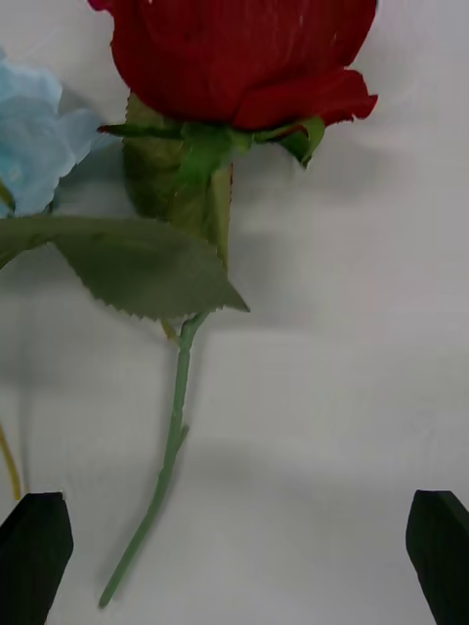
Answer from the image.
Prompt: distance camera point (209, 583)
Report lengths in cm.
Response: about 21 cm

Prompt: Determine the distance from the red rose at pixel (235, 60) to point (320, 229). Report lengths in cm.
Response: about 8 cm

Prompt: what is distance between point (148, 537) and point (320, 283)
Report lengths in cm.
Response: about 16 cm

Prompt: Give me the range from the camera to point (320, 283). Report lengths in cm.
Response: about 17 cm

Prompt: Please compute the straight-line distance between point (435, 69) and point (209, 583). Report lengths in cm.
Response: about 26 cm

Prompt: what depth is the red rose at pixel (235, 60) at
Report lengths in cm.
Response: about 10 cm

